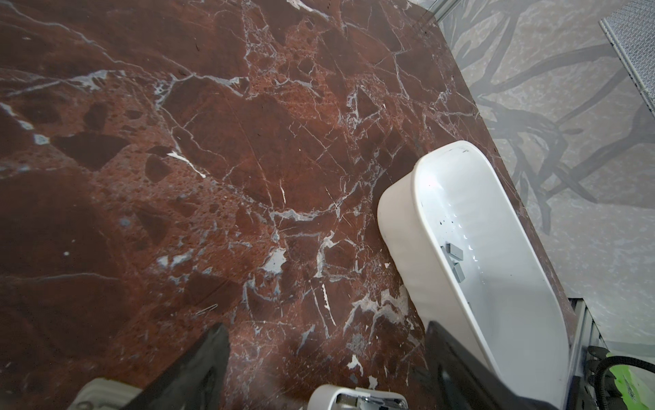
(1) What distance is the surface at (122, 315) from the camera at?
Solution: around 12.4 centimetres
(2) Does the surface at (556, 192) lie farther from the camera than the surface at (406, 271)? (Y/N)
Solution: Y
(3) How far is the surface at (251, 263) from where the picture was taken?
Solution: around 16.7 centimetres
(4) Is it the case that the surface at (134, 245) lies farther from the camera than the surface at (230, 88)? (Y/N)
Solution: N
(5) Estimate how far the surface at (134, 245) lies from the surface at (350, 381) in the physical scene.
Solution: around 17.6 centimetres
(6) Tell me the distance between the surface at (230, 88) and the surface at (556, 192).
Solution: around 67.9 centimetres
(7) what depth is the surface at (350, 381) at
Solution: around 18.1 centimetres
